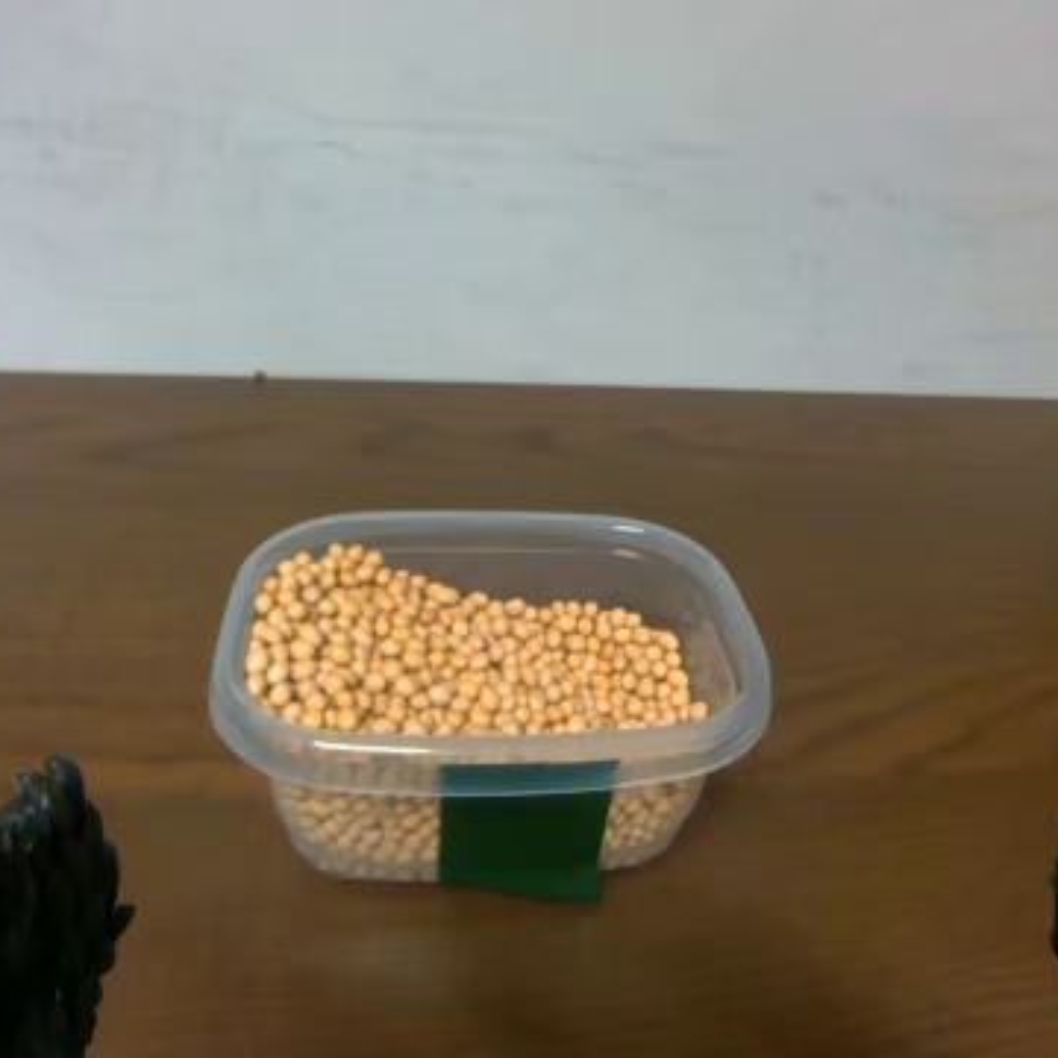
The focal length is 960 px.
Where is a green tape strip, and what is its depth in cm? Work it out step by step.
Position in the image: (518, 839)
Edges: (441, 819), (602, 832)
Apparent size = sqrt((602 - 441)**2 + (832 - 819)**2) = 162 px
True size ~ 4.6 cm
Depth = focal length * true size / apparent size = 960 * 4.6 / 162 = 27.3 cm
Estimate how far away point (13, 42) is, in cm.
47.8
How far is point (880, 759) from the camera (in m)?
0.353
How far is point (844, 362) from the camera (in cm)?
65.4
